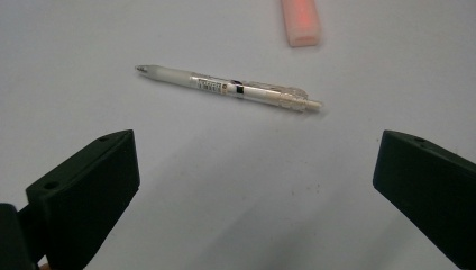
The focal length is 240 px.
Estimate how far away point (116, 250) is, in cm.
13.9
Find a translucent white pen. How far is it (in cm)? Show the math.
Location: (230, 88)
Edge pixels: (139, 65), (322, 105)
Span in the image = sqrt((322 - 139)^2 + (105 - 65)^2) = 187 px
Actual span ≈ 14.8 cm
Distance from the camera = focal length * actual span / span in the image = 240 * 14.8 / 187 = 19.0 cm
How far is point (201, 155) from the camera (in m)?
0.16
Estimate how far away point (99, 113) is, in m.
0.19
